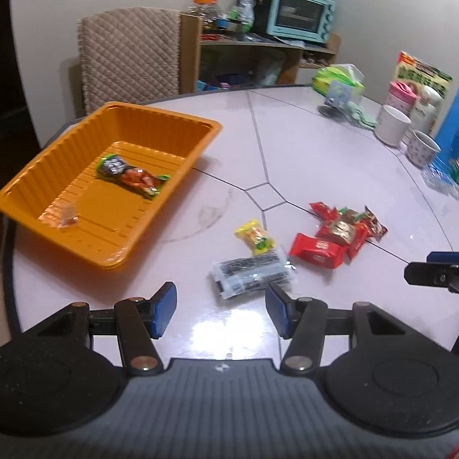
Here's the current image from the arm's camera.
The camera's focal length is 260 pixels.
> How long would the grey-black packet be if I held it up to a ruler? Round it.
Looks like 8 centimetres.
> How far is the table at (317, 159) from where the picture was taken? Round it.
Around 46 centimetres.
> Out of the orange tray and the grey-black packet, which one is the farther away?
I'd go with the orange tray.
